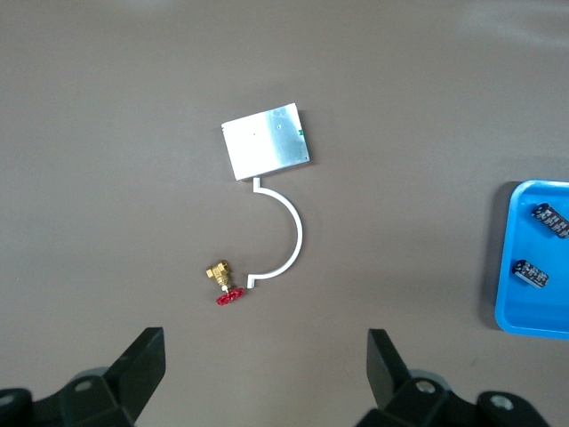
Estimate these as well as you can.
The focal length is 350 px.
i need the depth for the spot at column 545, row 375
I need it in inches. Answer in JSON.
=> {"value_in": 24}
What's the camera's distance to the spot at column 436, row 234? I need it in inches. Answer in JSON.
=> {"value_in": 24}
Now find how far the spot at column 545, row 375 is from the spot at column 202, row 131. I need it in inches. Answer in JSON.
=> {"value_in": 30}
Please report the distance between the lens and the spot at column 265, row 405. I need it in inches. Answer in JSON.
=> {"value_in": 26}
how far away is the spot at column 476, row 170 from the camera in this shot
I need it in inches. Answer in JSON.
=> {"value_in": 23}
